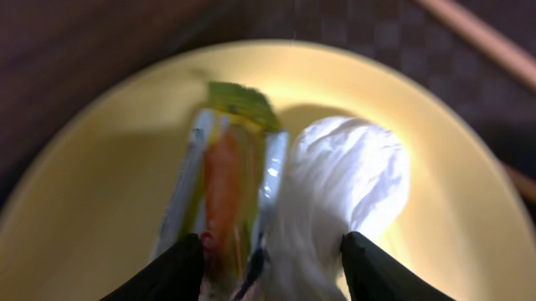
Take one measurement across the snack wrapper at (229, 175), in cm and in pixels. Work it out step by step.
Actual span ≈ 6.1 cm
Edges: (205, 257), (256, 91)
Apparent span = √((256 − 205)² + (257 − 91)²) = 174 px
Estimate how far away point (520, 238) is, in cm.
9.8
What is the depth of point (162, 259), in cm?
7.3
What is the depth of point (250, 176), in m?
0.085
